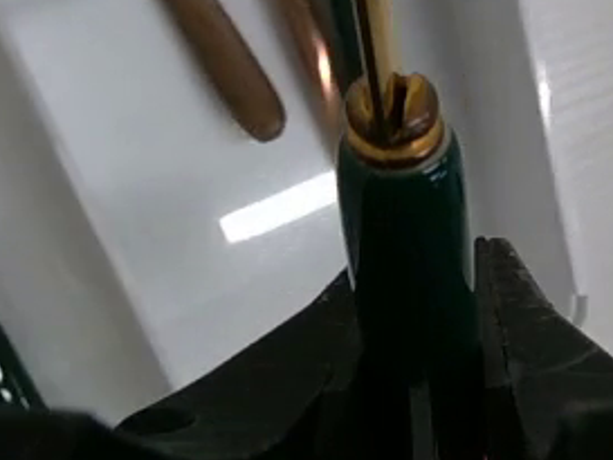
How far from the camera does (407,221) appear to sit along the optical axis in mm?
87

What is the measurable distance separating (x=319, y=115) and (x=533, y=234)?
7.3cm

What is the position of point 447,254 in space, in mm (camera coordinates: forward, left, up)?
(90, -15, -3)

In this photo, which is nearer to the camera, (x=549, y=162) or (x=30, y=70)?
(x=30, y=70)

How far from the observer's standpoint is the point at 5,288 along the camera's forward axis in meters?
0.21

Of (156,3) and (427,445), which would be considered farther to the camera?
(156,3)

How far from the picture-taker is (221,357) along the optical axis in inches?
9.58

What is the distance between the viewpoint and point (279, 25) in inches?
8.28

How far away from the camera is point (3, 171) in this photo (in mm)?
202

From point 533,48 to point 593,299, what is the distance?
0.327ft

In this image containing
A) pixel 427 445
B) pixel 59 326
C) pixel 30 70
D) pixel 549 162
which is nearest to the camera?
pixel 427 445

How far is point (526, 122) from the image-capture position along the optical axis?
0.789 feet

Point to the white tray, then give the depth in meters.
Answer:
[174, 191], 0.220 meters

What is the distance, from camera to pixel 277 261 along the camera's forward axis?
23.8cm

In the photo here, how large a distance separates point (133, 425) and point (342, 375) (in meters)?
0.02

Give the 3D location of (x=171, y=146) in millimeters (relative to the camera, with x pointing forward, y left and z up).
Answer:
(215, 31, 20)

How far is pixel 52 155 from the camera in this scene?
205mm

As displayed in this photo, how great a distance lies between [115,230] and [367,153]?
5.58 inches
